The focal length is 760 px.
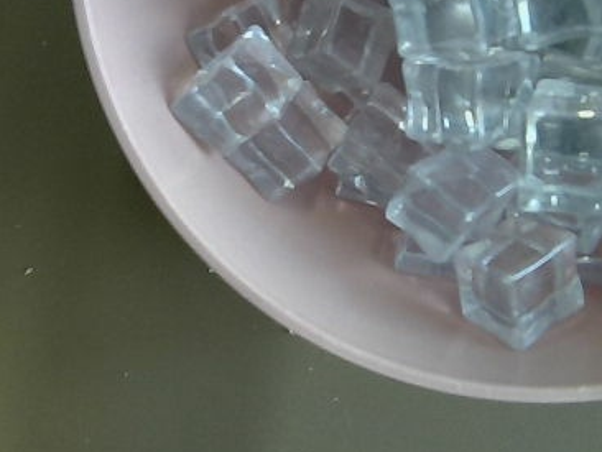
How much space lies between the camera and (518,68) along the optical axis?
171 millimetres

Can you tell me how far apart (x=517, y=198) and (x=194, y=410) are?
0.159 m

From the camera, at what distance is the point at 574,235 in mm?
184

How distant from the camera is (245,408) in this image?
0.930ft

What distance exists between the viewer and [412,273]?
213mm

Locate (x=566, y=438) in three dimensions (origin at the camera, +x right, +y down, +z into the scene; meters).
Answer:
(0.093, 0.074, 0.274)

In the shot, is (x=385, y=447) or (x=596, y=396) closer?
(x=596, y=396)

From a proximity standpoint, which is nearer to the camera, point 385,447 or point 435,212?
point 435,212

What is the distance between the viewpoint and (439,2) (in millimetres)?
167

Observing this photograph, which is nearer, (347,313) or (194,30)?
(347,313)

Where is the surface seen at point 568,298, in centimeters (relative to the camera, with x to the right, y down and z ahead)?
(6.6, 1.8, 19.1)

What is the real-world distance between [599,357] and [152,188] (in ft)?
0.358

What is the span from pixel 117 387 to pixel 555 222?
0.578 feet

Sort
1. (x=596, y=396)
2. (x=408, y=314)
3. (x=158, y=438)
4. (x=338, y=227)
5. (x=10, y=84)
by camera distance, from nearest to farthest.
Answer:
1. (x=596, y=396)
2. (x=408, y=314)
3. (x=338, y=227)
4. (x=10, y=84)
5. (x=158, y=438)

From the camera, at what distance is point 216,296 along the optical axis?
27.6 centimetres

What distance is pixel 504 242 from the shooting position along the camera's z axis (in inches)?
7.23

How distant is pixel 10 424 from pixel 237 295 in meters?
0.103

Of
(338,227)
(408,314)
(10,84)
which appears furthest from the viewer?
(10,84)

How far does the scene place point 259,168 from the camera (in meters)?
0.203

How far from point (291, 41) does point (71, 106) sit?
101 millimetres

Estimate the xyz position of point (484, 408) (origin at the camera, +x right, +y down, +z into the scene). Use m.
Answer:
(0.065, 0.064, 0.275)

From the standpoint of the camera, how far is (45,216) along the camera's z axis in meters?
0.277
